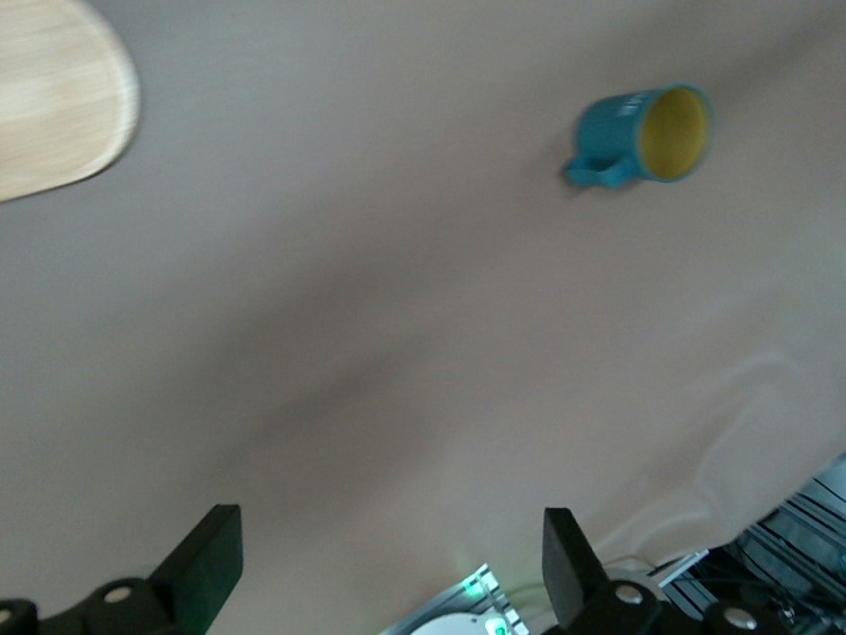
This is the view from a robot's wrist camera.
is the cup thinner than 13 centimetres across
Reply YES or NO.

YES.

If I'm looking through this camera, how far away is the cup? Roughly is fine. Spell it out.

Forty-four centimetres.

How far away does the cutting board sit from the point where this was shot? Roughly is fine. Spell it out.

Thirty-six centimetres.

